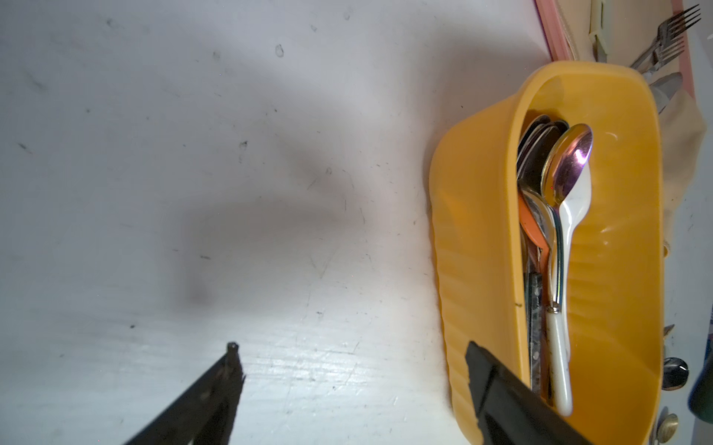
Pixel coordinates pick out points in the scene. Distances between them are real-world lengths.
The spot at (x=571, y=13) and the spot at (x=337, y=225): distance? It's about 0.28 meters.
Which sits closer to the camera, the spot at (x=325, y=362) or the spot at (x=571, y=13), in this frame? The spot at (x=325, y=362), I think.
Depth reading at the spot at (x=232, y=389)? About 0.09 meters.
